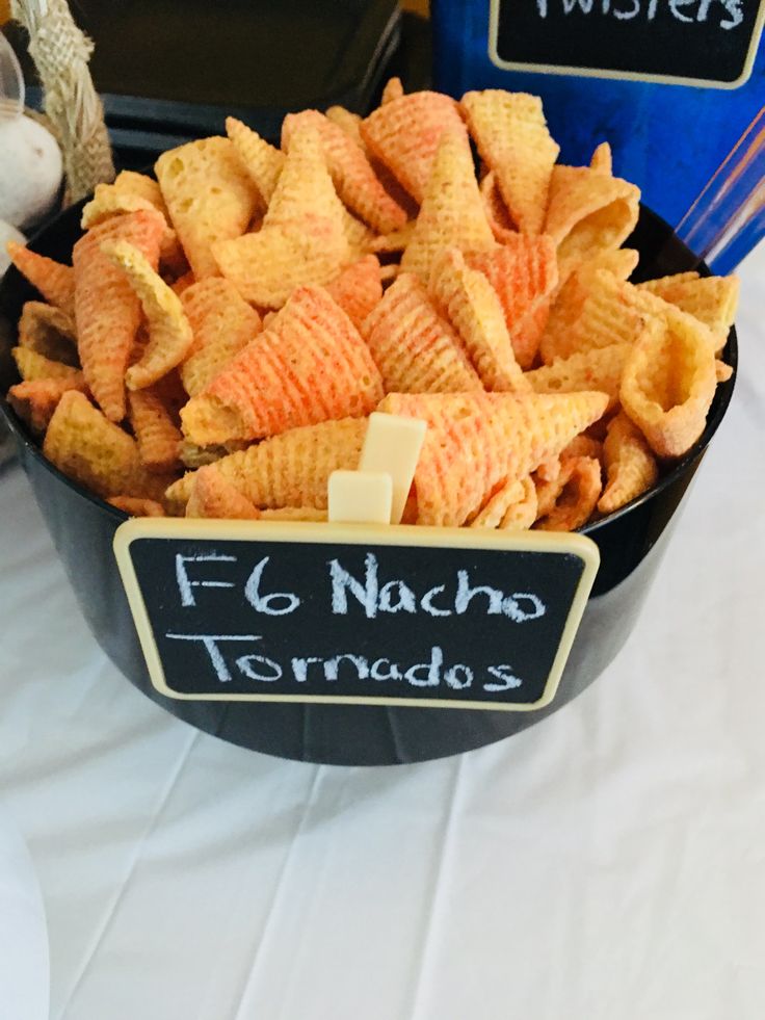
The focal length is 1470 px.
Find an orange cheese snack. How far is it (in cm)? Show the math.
Location: (289, 375)
Edges: (185, 434), (360, 338)
Size in the image = √((360 - 185)² + (434 - 338)²) = 200 px
Actual size ≈ 3.6 cm
Distance = focal length · actual size / size in the image = 1470 · 3.6 / 200 = 26.5 cm
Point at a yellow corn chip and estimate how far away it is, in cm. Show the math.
Location: (486, 443)
Edges: (416, 470), (605, 397)
Size in the image = √((605 - 416)² + (470 - 397)²) = 203 px
Actual size ≈ 3.4 cm
Distance = focal length · actual size / size in the image = 1470 · 3.4 / 203 = 24.6 cm
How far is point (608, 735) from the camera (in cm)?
31.4
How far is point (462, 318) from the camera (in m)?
0.266
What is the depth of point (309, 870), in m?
0.290
